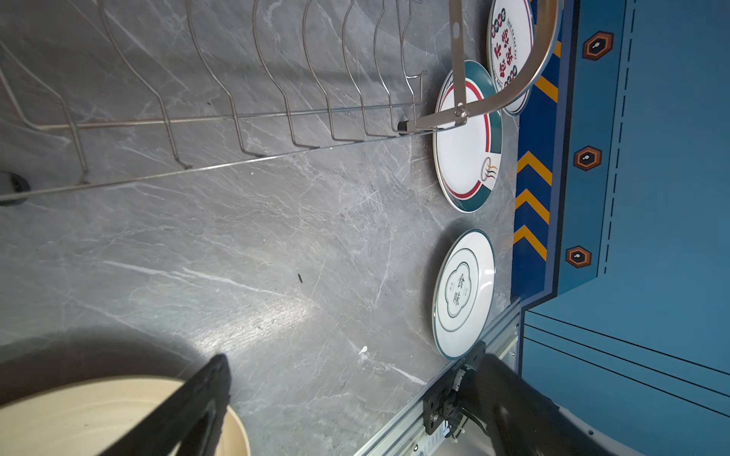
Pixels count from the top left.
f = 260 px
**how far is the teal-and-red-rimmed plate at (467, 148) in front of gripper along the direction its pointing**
0.350 m in the pointing direction.

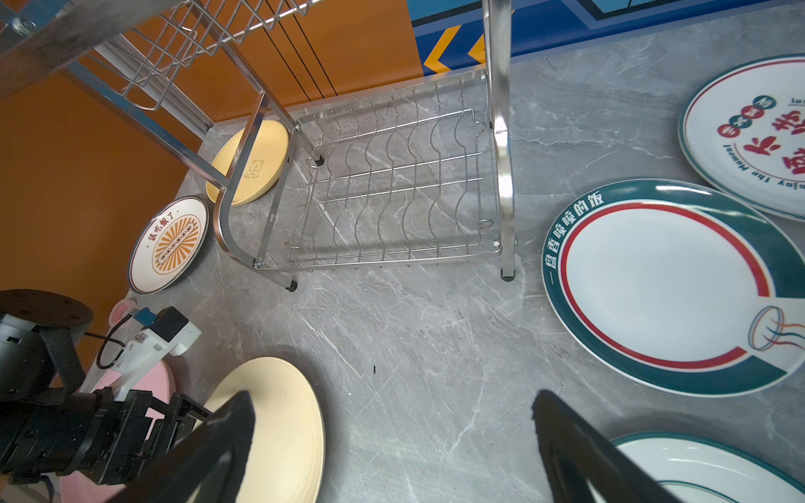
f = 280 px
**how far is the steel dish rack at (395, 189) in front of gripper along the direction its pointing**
0.374 m in the pointing direction.

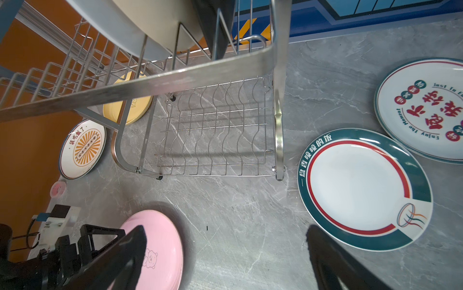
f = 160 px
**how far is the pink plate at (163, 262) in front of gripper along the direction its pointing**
0.154 m in the pointing direction.

